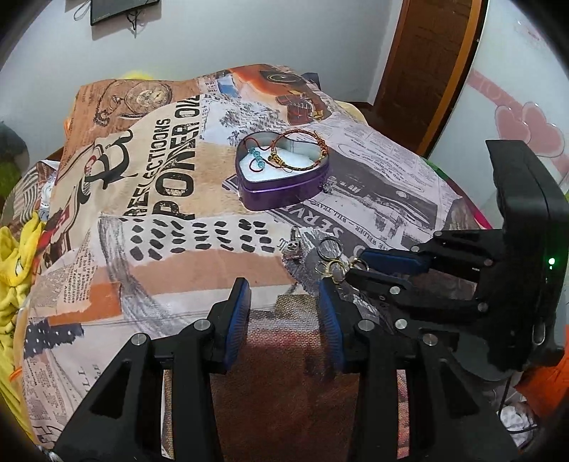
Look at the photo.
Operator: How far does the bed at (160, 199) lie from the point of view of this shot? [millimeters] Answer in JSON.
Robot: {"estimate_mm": 184}
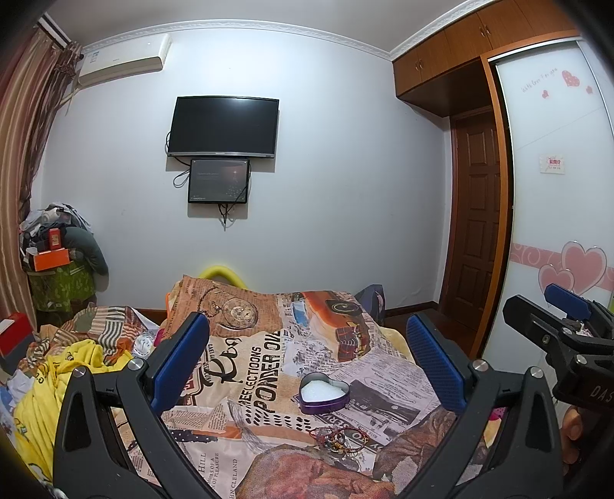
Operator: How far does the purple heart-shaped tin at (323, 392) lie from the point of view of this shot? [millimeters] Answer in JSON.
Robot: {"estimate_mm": 398}
